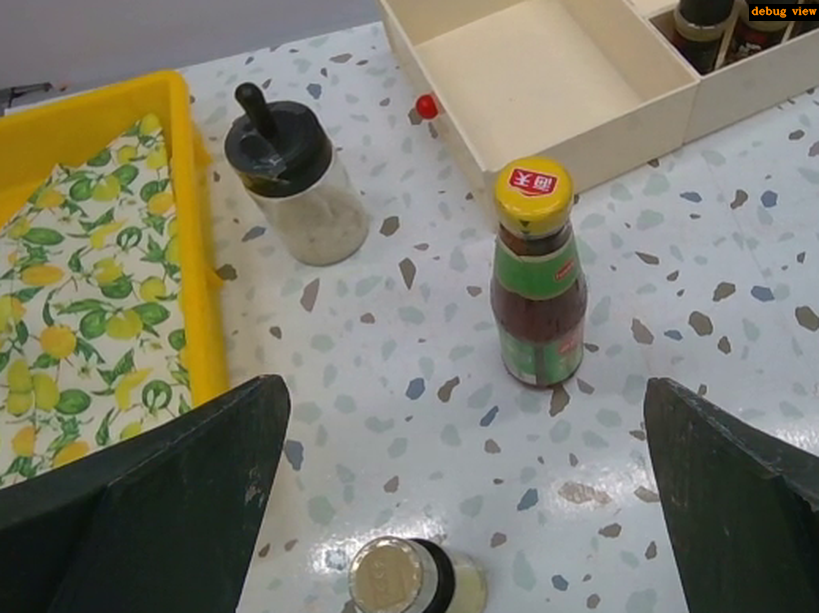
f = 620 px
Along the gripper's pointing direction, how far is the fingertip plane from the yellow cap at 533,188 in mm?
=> About 116 millimetres.
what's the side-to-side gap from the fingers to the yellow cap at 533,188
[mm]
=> Right: 23 millimetres.
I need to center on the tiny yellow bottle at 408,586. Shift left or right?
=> Left.
